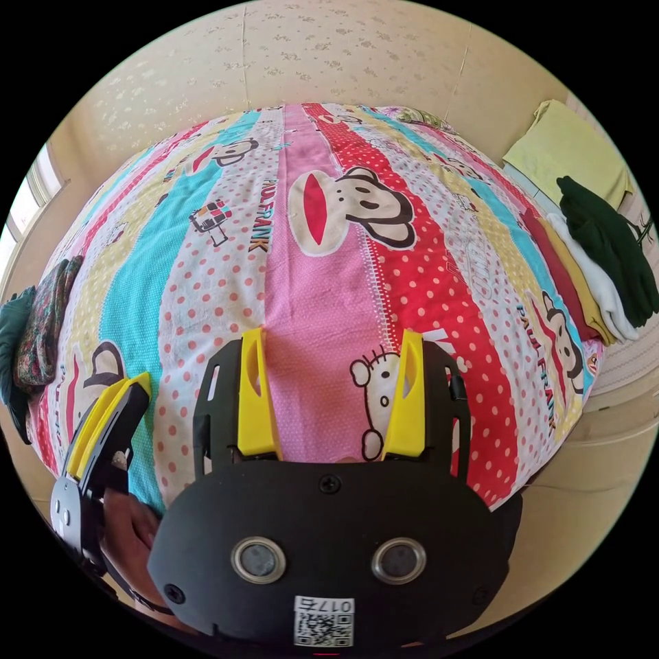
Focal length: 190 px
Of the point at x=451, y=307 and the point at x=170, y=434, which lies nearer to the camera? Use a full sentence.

Checking the point at x=451, y=307 against the point at x=170, y=434, the one with less depth is the point at x=170, y=434.

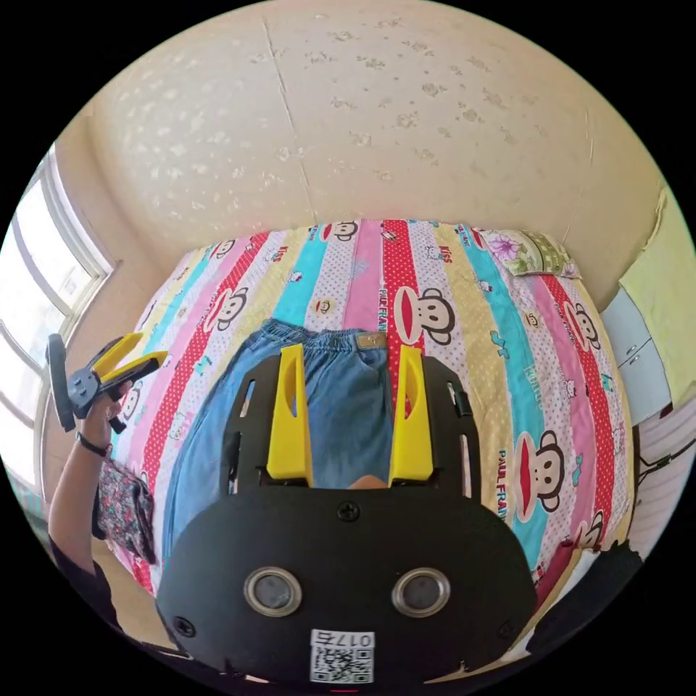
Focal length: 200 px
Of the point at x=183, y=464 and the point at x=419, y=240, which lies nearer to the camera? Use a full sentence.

Checking the point at x=183, y=464 against the point at x=419, y=240, the one with less depth is the point at x=183, y=464.

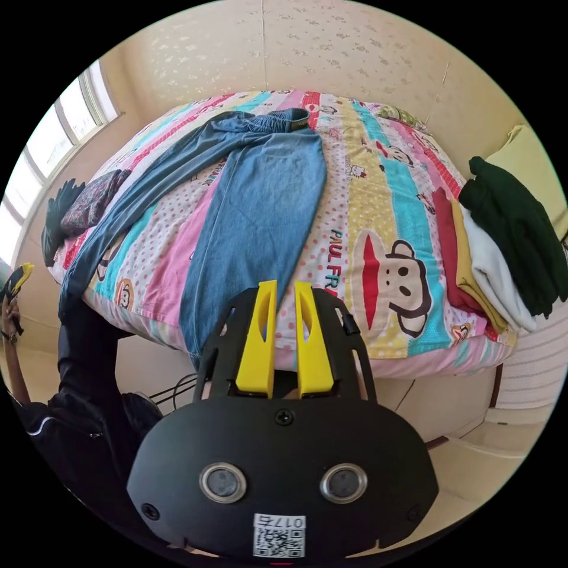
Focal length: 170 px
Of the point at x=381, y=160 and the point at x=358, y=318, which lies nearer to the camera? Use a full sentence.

Checking the point at x=381, y=160 against the point at x=358, y=318, the one with less depth is the point at x=358, y=318.

